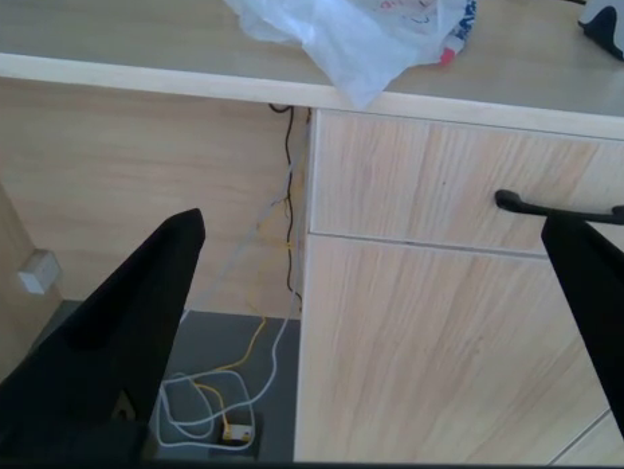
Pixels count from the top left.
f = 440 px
Q: How long would a straight line from point 342,337 to point 274,110 be in mm? Leave out the unit.
A: 510
Q: How far is point 181,230 from where the picture was taken in mm? Leave out the unit.
A: 118
Q: For this image, determine the depth of point 218,179. Give it in mm. Leave out the unit.
A: 1013
Q: Quick one: depth of point 86,105 in mm? Leave out the unit.
A: 931
Q: I'm wondering how far point 513,121 is from point 218,179. Give it in mm. Leave out the unit.
A: 769
Q: From where this photo was taken, how far away is point 522,342 in mm? Leave out the unit.
A: 518
Q: If you measured straight from point 522,342 to point 86,105 with a ruler, what would you get in mm? Leave out the unit.
A: 913
Q: Which is further off, point 274,110 or point 342,337?
A: point 274,110
